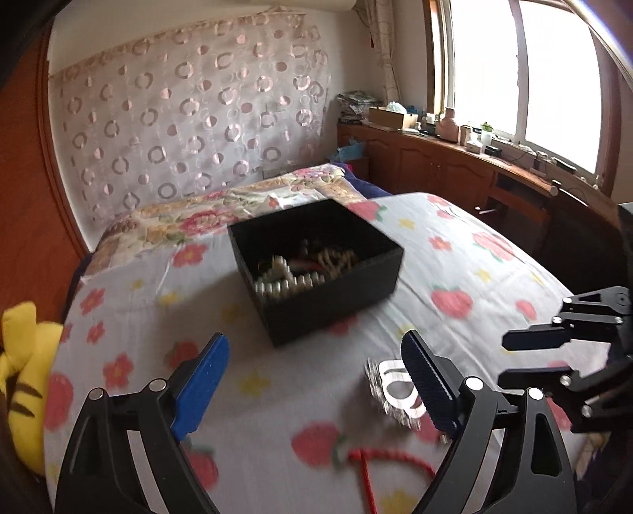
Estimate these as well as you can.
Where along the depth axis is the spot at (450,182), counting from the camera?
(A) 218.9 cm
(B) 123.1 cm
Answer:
B
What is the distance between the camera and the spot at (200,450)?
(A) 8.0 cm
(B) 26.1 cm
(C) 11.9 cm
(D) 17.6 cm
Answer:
C
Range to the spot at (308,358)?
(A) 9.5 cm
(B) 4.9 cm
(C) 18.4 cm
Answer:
C
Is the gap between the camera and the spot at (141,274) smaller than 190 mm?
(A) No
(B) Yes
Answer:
A
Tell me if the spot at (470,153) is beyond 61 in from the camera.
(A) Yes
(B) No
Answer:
B
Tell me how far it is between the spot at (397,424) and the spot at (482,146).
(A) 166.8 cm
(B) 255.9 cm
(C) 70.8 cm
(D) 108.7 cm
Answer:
A
